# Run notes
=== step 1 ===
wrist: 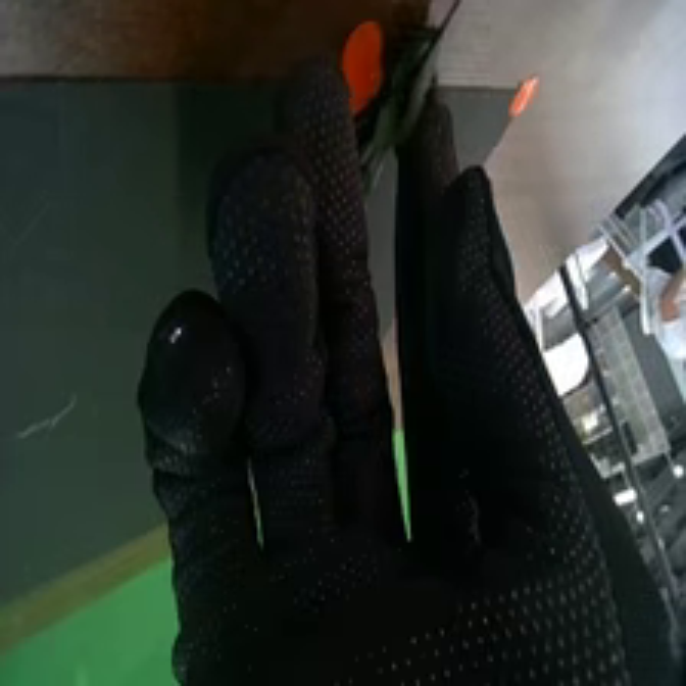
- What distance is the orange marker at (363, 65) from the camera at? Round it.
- 11 centimetres
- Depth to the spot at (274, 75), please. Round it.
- 10 centimetres
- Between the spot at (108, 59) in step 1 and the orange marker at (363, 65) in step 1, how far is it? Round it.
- 7 centimetres
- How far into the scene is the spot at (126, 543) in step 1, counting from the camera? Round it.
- 31 centimetres
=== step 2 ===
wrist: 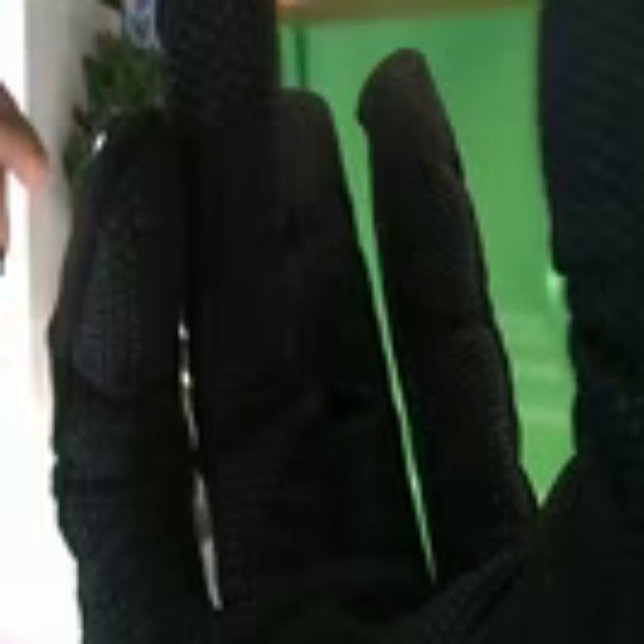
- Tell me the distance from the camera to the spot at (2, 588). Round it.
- 275 centimetres
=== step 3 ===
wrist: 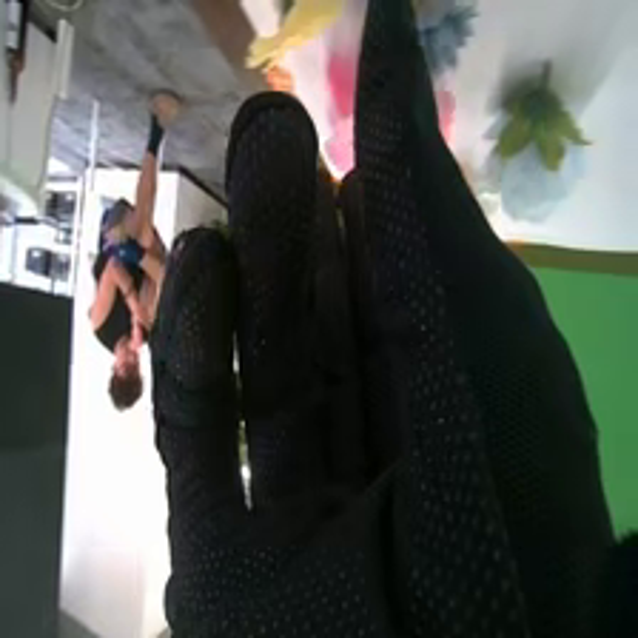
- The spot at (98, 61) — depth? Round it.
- 183 centimetres
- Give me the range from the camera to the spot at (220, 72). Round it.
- 177 centimetres
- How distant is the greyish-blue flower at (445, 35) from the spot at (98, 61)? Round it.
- 228 centimetres
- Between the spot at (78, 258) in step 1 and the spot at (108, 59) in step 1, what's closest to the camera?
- the spot at (108, 59) in step 1
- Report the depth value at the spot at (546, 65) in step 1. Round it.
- 15 centimetres
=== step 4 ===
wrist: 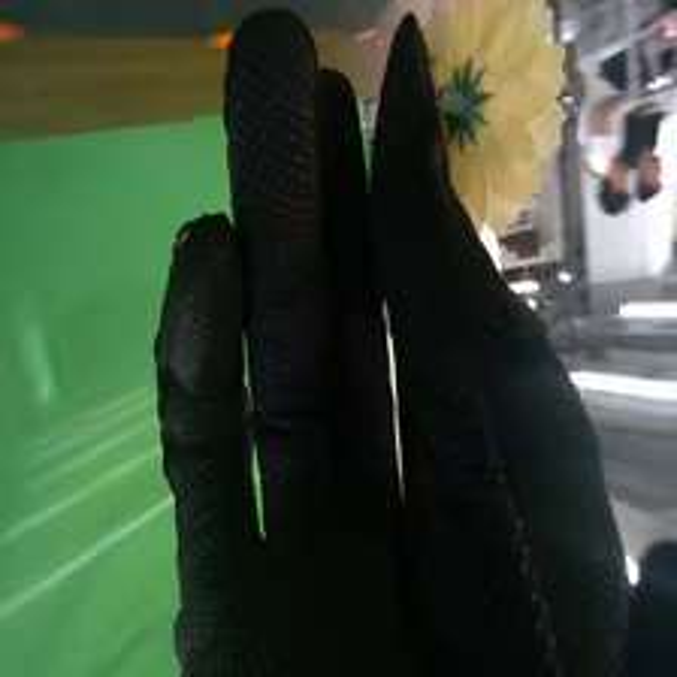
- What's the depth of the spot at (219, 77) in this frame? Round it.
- 33 centimetres
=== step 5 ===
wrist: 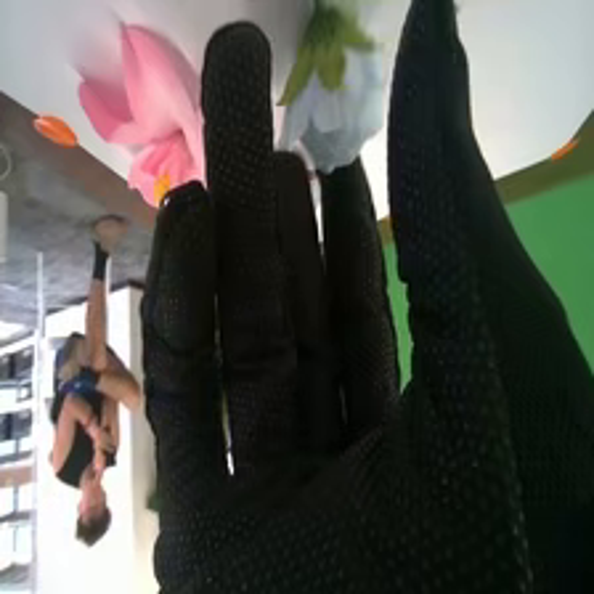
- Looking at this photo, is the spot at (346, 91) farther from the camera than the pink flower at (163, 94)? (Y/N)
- N
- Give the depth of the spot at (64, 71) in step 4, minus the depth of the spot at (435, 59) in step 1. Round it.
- 13 centimetres
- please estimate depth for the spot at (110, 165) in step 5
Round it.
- 17 centimetres
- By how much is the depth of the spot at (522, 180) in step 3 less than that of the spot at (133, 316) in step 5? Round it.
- 256 centimetres
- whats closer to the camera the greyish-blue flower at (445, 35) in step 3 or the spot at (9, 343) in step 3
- the greyish-blue flower at (445, 35) in step 3
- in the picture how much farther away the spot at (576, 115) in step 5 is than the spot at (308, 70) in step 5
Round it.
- 9 centimetres
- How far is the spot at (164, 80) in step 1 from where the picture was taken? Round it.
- 9 centimetres
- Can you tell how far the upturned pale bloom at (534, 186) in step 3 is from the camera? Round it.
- 15 centimetres
